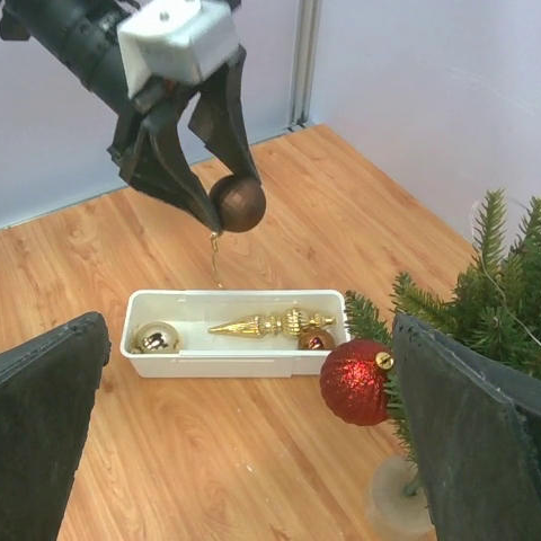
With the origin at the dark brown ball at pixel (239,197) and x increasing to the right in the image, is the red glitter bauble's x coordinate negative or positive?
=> Positive.
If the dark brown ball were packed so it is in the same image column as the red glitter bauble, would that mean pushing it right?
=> Yes.
